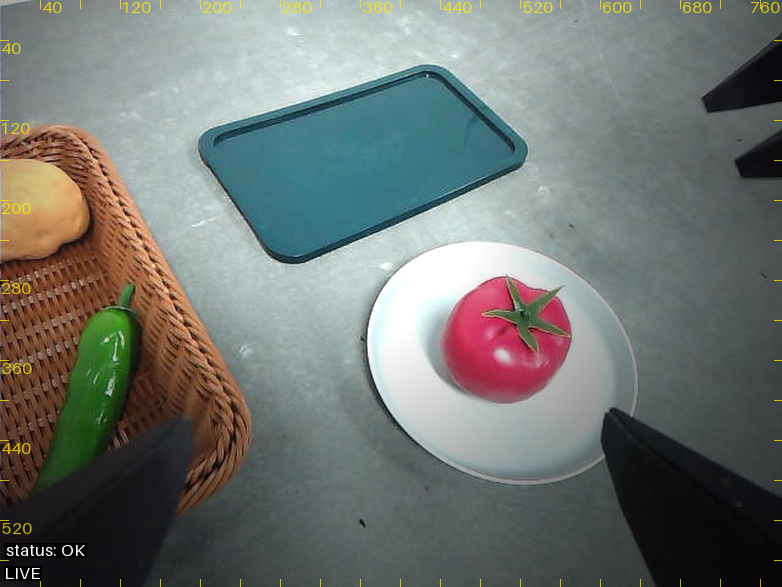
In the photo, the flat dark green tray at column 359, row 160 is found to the left of the gripper.
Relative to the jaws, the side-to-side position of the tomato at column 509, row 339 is 64 mm to the right.
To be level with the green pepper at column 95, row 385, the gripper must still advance 167 mm.
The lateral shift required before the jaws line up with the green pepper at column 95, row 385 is 170 mm to the left.
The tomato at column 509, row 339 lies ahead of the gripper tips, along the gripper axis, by 197 mm.
